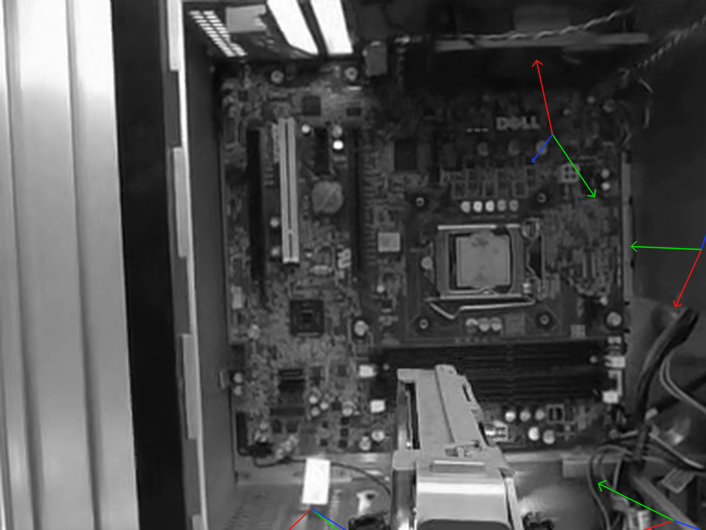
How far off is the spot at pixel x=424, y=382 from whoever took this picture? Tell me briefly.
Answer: Around 10.0 inches.
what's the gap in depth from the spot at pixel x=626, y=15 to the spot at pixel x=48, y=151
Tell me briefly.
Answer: Just about 7.0 inches.
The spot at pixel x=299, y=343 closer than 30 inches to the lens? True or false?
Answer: true
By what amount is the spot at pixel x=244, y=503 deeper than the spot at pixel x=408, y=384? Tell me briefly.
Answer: Roughly 6.7 inches farther from the camera.
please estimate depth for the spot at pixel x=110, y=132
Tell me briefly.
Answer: The camera is 18.5 inches from the spot at pixel x=110, y=132.
